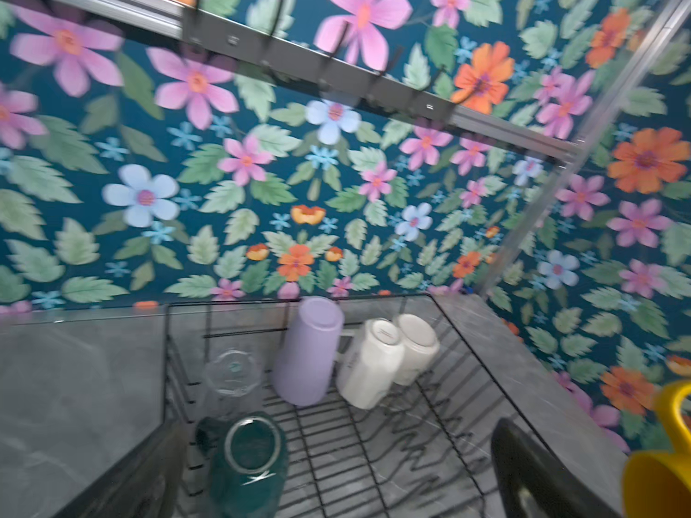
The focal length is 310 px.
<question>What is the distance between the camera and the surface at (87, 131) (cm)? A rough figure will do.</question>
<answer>36 centimetres.</answer>
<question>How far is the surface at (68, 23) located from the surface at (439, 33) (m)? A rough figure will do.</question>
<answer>My estimate is 0.45 metres.</answer>
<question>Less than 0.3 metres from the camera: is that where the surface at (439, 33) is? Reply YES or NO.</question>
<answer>NO</answer>
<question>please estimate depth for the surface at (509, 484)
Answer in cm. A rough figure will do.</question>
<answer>About 8 centimetres.</answer>
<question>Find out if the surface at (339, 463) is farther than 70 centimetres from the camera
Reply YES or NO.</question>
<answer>NO</answer>
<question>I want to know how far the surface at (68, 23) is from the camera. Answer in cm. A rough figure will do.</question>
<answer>The surface at (68, 23) sits about 31 centimetres away.</answer>
